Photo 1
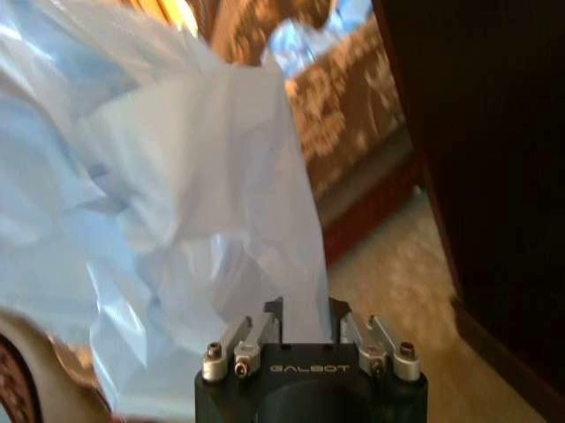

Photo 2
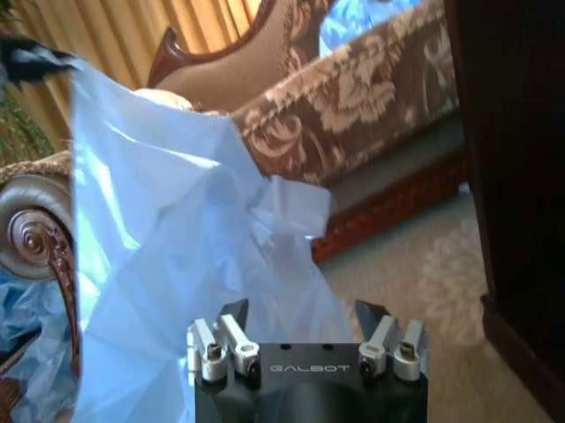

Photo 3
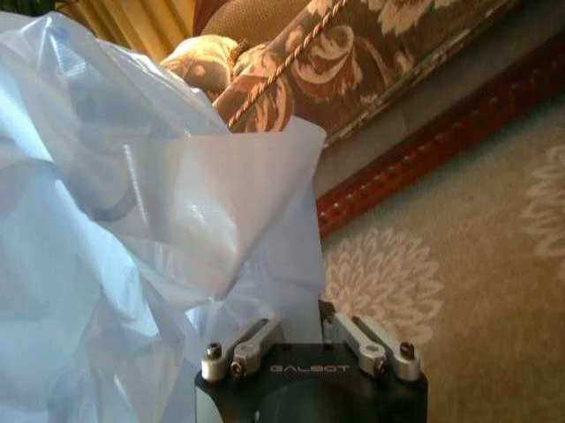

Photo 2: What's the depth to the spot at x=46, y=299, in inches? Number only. 45.2
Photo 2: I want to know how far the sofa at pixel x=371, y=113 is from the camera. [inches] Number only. 27.2
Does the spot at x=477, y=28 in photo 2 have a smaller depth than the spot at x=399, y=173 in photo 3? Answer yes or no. Yes.
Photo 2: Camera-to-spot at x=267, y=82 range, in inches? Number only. 58.0
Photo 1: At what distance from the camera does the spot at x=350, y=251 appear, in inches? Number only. 38.3
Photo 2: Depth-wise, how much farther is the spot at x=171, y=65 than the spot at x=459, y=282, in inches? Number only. 35.0
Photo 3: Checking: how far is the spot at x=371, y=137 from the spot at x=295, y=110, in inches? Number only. 7.7
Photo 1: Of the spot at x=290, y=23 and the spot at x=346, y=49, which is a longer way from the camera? spot at x=290, y=23
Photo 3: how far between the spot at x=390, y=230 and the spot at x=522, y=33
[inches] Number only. 16.3
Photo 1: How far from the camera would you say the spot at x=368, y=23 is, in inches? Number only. 30.4
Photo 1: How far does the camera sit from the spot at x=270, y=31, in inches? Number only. 48.3
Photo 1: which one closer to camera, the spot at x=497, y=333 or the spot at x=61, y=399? spot at x=497, y=333
